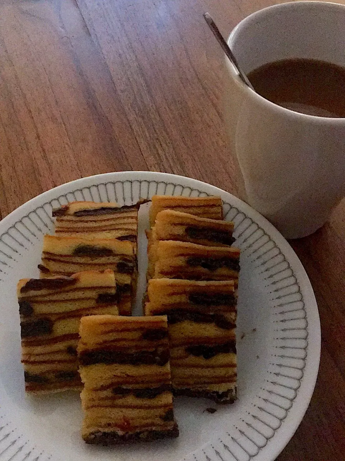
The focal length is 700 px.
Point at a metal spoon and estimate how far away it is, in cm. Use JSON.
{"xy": [226, 49], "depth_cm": 41.8}
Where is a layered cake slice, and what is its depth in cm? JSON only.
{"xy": [125, 380], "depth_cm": 40.6}
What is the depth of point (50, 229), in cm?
47.6
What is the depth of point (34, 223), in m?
0.48
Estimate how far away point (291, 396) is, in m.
0.41
